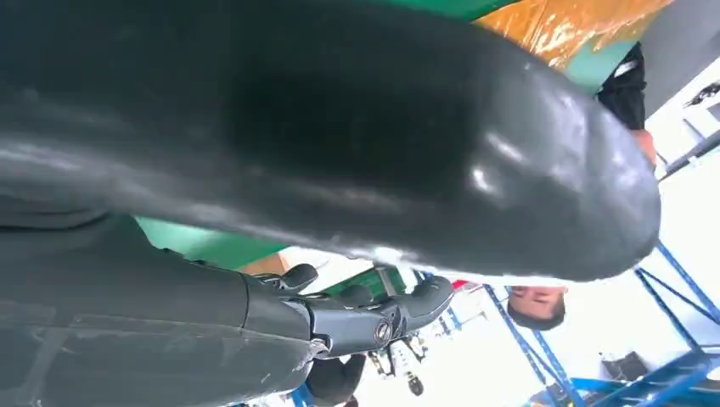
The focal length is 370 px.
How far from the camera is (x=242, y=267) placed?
0.80 metres
